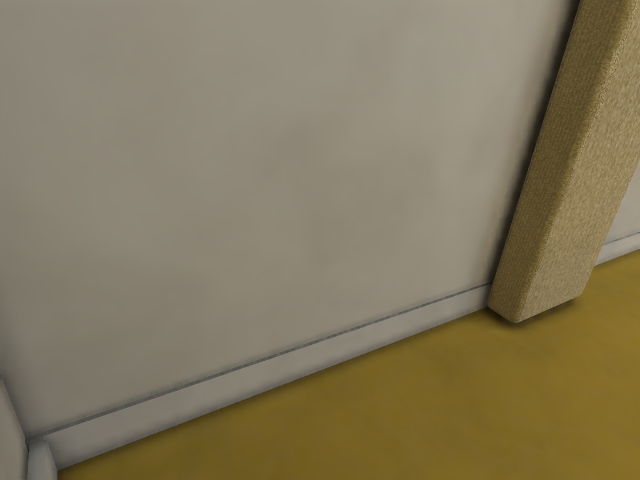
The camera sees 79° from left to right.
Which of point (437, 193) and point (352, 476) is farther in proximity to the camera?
point (437, 193)

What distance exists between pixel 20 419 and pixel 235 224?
1.659 ft

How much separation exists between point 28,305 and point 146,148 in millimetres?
310

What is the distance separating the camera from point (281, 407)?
925 mm

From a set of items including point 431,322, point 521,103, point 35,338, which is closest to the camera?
point 35,338

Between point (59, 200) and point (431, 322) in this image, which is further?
point (431, 322)

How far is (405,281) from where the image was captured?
108.5cm

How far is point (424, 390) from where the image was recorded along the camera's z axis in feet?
3.290

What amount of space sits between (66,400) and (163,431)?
218 millimetres

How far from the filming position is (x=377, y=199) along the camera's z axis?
0.903 metres

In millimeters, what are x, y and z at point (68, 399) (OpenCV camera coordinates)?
(-461, 293, 718)

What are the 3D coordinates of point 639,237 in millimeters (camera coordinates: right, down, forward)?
(1503, -12, 1841)

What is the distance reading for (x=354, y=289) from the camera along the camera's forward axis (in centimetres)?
99.1

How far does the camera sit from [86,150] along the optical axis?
1.871 feet

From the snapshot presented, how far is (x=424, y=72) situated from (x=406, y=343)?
2.434ft

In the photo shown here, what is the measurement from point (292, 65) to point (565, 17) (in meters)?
0.763

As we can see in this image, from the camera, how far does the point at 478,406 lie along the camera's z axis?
3.177 feet

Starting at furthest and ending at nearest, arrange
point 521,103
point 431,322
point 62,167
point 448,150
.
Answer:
point 431,322 → point 521,103 → point 448,150 → point 62,167

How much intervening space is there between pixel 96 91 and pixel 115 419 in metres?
0.615

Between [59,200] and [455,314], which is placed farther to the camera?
[455,314]

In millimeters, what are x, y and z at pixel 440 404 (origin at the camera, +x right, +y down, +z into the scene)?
(297, 406, 966)

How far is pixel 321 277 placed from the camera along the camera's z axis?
91.5 cm

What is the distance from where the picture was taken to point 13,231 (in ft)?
1.856
